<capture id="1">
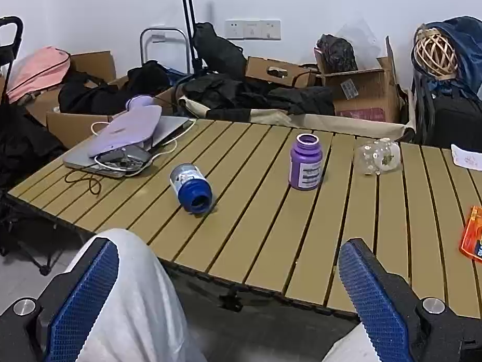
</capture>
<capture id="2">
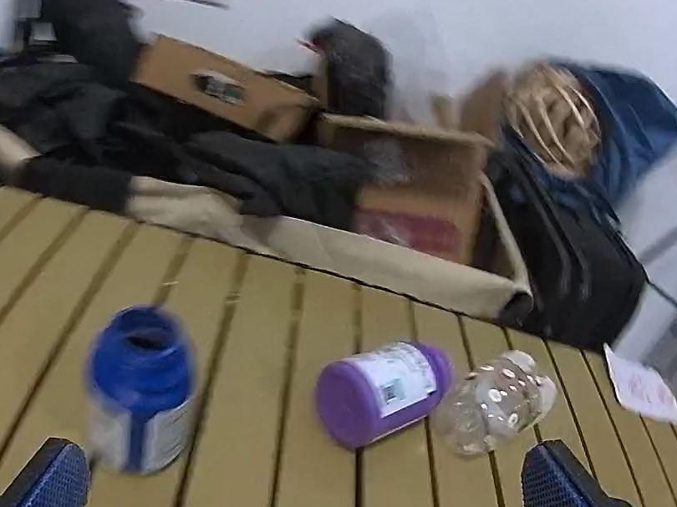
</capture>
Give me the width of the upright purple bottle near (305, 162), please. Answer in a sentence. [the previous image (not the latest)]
The width across the upright purple bottle near (305, 162) works out to 6.2 cm.
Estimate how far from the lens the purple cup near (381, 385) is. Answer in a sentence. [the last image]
The camera depth at the purple cup near (381, 385) is 32.9 cm.
